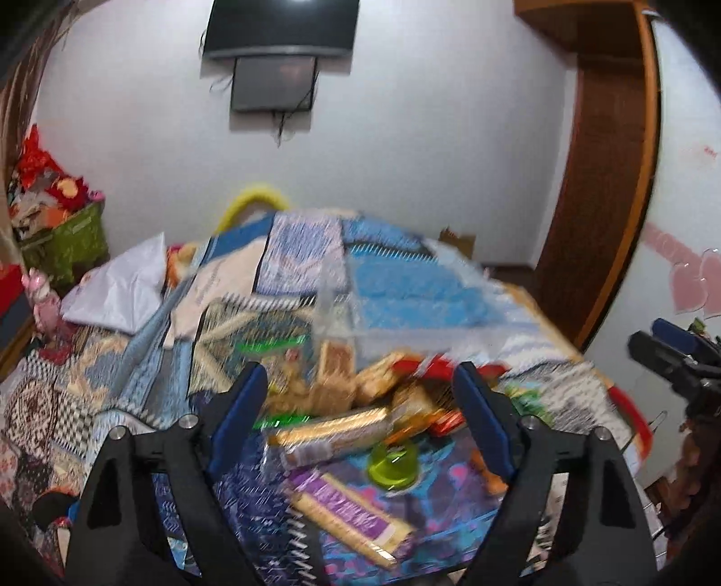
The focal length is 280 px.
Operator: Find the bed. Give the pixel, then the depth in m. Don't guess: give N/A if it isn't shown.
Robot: [406, 293], 0.5 meters
